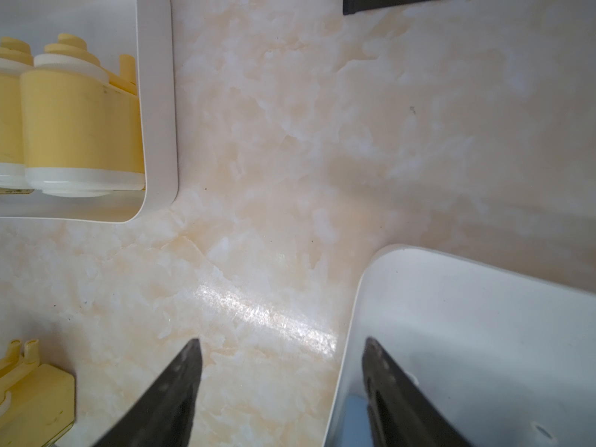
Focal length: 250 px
**Say the depth of the white storage box at 119,27. Answer in a sentence.**
The range from the camera to the white storage box at 119,27 is 21.9 cm.

**Sideways and up-down adjustment to point the claw at the white storage box at 119,27? Answer in a sentence.**
The alignment correction needed for the white storage box at 119,27 in the gripper's own frame is 14.5 cm left and 12.8 cm up.

